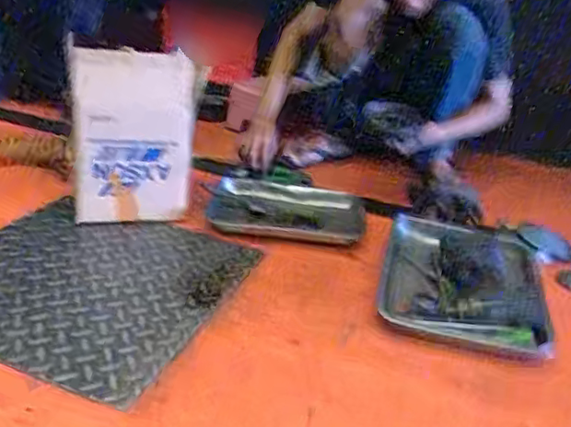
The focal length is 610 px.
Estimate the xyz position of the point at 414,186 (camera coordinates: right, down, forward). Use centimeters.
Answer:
(36.7, -7.7, 172.0)

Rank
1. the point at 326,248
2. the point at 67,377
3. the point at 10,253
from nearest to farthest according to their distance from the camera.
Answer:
the point at 67,377 → the point at 10,253 → the point at 326,248

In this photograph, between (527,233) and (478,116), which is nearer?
(527,233)

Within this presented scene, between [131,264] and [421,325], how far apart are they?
0.559 metres

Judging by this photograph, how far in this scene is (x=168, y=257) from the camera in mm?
1219

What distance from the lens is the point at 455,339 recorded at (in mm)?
1020

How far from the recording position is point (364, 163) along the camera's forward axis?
1761 mm

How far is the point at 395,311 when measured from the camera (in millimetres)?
1087

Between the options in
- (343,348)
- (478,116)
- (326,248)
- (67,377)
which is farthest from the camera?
(478,116)

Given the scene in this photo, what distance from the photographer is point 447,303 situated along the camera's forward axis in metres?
1.070

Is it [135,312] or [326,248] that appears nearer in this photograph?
[135,312]

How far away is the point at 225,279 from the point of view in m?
1.161

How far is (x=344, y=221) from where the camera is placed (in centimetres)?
142.2

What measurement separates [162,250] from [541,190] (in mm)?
1073

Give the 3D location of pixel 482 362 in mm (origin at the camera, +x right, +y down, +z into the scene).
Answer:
(318, 240, 981)

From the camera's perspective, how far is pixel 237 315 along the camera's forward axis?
108.5cm

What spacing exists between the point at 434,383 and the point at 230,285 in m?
0.417

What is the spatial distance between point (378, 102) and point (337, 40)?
194 mm

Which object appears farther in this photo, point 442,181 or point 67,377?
point 442,181

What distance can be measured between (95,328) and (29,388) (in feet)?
0.494

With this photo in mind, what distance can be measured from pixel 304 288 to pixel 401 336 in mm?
225

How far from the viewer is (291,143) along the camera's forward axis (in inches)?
70.76

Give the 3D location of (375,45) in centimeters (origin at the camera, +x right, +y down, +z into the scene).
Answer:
(21.3, -39.8, 143.8)
